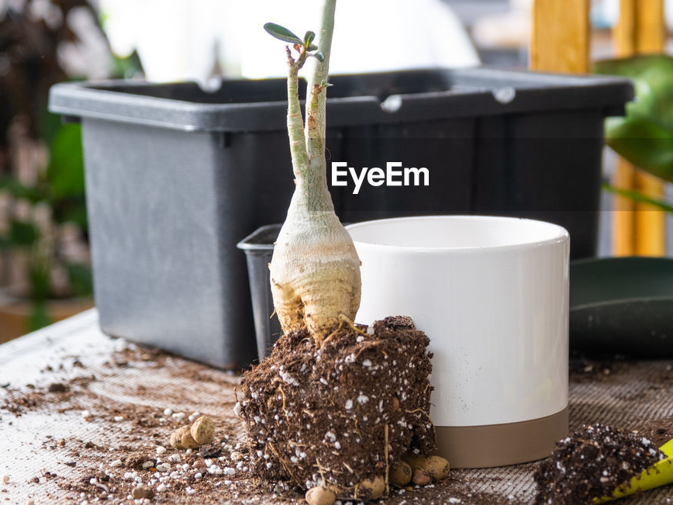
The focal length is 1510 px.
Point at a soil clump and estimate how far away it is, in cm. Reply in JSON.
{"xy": [591, 465], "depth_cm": 66.5}
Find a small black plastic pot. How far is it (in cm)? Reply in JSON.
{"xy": [262, 285], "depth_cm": 81.5}
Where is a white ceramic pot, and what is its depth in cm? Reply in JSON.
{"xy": [480, 325], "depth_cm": 71.2}
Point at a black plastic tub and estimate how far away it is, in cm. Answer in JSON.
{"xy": [244, 179], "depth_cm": 84.0}
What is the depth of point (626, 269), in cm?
96.7
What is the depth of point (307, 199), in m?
0.688
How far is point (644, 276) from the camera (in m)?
0.966
